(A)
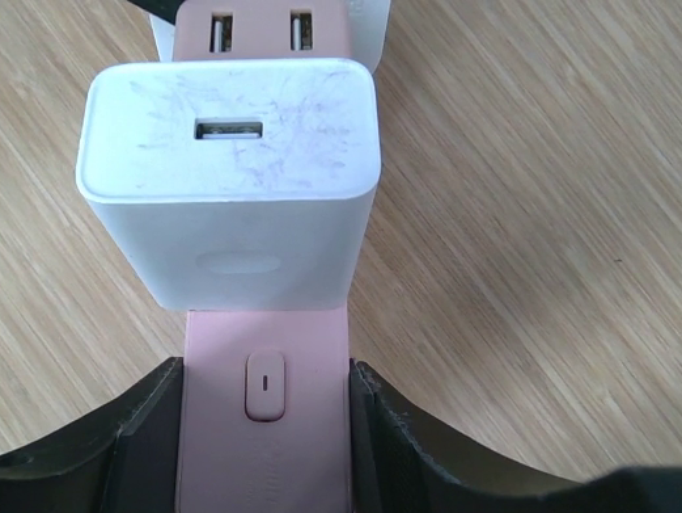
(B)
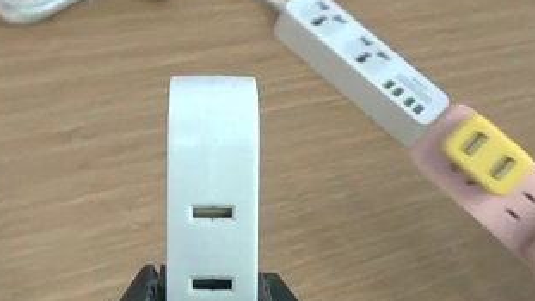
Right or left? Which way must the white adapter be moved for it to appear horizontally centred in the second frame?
Left.

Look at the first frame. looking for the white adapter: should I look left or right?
Left.

